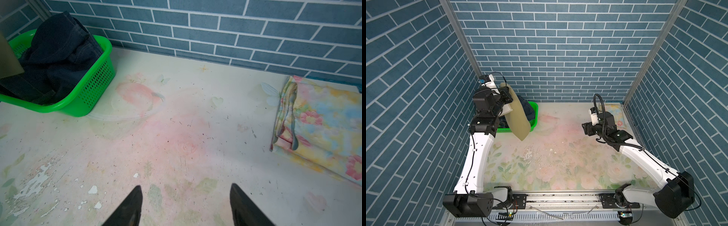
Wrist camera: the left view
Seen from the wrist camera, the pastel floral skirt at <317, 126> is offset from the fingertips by 0.332 metres to the right.
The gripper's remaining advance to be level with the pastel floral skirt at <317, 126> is 0.206 metres.
